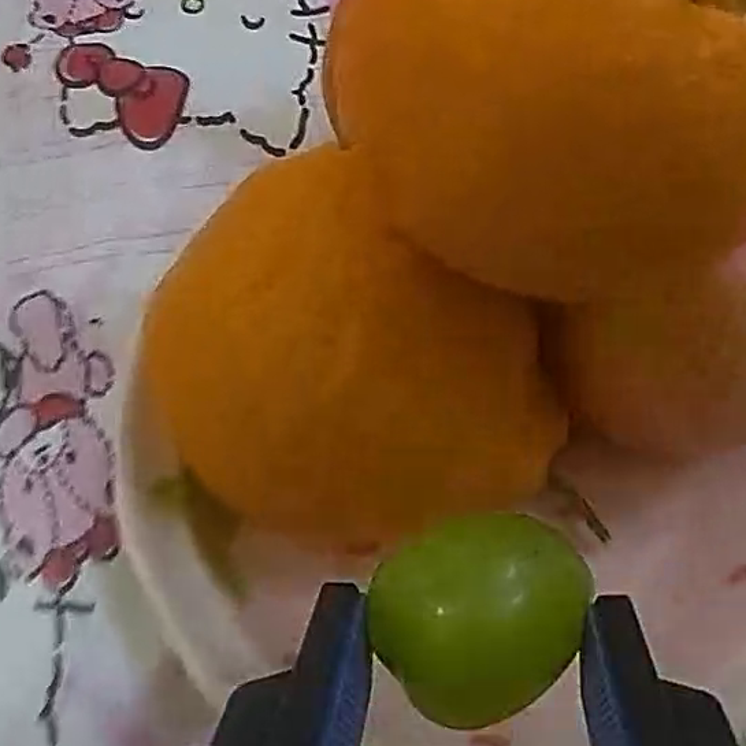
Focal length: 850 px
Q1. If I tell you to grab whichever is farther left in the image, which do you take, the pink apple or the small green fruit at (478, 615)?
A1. The small green fruit

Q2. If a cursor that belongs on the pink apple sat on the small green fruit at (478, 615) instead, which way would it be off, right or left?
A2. Left

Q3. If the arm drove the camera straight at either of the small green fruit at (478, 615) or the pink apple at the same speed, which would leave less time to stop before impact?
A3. The small green fruit

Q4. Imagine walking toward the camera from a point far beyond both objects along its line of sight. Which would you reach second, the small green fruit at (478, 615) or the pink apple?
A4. The small green fruit

